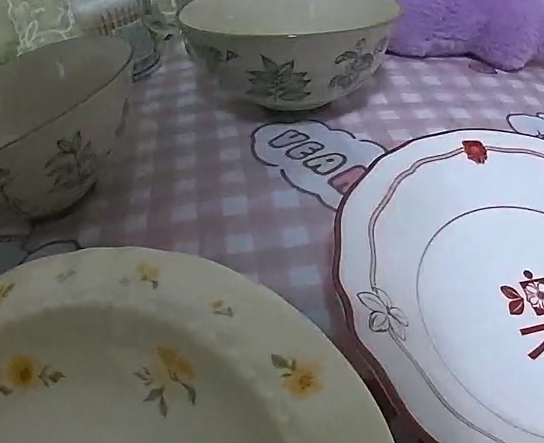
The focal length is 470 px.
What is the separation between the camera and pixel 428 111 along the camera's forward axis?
28.7 centimetres

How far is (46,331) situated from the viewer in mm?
154

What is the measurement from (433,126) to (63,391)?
9.64 inches

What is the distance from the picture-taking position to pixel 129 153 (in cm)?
27.5

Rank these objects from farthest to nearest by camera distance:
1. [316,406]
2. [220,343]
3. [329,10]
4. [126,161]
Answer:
[329,10] → [126,161] → [220,343] → [316,406]

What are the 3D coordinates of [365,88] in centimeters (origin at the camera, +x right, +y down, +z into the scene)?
(6.2, -9.3, 31.1)

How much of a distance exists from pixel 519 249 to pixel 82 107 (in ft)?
0.637

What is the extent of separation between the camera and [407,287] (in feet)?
0.551

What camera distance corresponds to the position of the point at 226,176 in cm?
24.6

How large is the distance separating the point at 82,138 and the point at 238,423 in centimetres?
13.8

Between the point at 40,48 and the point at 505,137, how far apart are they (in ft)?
0.851

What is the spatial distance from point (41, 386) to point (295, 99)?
189 millimetres

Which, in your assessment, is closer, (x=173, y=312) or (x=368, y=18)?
(x=173, y=312)

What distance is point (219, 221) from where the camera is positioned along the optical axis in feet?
0.725

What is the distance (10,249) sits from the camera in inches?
8.92

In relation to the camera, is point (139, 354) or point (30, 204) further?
point (30, 204)

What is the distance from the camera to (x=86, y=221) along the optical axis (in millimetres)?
232

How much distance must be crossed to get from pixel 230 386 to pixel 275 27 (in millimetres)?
248

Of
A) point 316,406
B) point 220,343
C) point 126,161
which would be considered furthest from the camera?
point 126,161

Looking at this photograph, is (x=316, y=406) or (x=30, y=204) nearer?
(x=316, y=406)

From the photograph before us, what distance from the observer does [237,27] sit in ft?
0.953

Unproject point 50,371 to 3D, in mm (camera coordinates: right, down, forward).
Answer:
(-81, 50, 151)

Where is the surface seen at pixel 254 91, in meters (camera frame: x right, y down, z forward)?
(-0.009, -0.072, 0.251)
